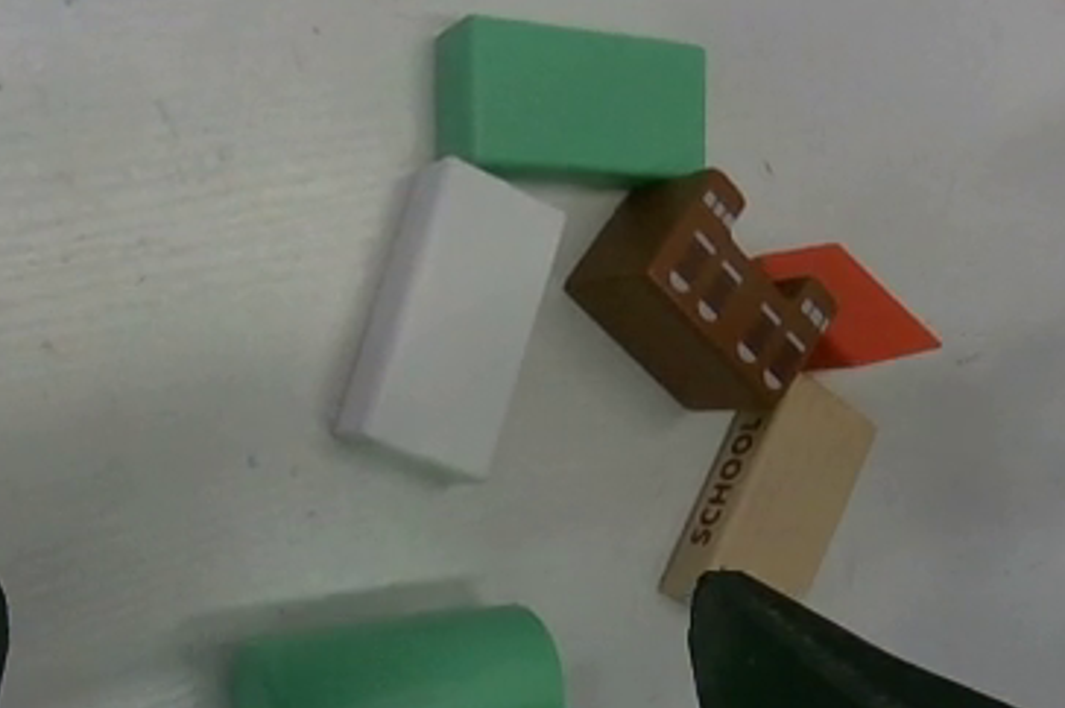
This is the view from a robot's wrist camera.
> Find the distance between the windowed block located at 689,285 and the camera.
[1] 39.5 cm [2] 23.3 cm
[2] 23.3 cm
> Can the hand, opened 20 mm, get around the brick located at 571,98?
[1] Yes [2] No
[2] No
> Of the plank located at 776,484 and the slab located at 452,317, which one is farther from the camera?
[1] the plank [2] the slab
[1] the plank
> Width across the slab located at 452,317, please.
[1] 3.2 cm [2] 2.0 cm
[1] 3.2 cm
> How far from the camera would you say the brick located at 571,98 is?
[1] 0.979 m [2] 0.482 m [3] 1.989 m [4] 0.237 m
[4] 0.237 m
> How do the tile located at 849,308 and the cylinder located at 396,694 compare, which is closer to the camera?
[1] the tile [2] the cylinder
[2] the cylinder
